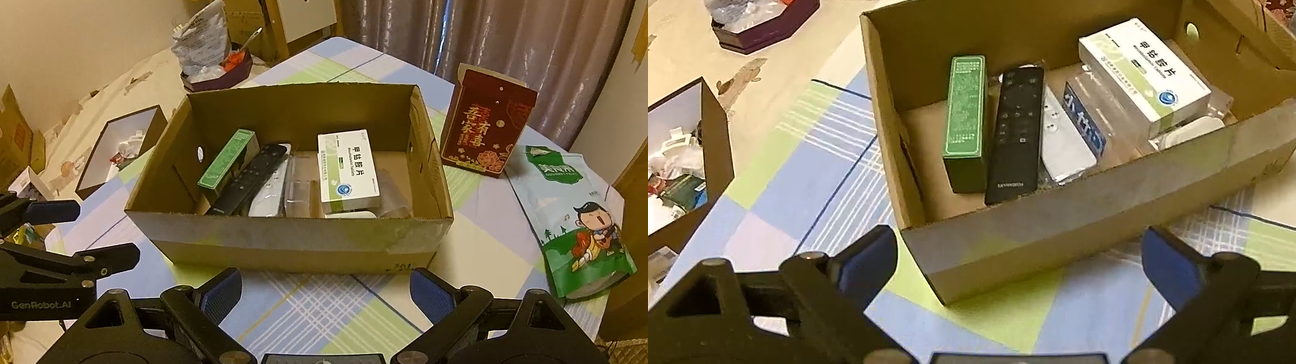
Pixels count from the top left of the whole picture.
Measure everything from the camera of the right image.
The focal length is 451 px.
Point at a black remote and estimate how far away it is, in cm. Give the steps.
Pixel: (1016, 134)
Opposite edges: (990, 133), (1040, 137)
Size in pixels = √((1040 - 990)² + (137 - 133)²) = 50 px
Physical size ≈ 4.2 cm
Distance = focal length · physical size / size in pixels = 451 · 4.2 / 50 = 37.9 cm
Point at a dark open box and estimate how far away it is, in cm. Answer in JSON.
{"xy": [667, 173], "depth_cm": 71.5}
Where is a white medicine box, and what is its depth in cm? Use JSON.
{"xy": [1144, 77], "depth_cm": 39.9}
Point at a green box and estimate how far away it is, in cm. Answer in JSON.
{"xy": [968, 125], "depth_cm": 36.6}
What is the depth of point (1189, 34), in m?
0.482
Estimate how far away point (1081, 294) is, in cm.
32.7
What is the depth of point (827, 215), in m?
0.375
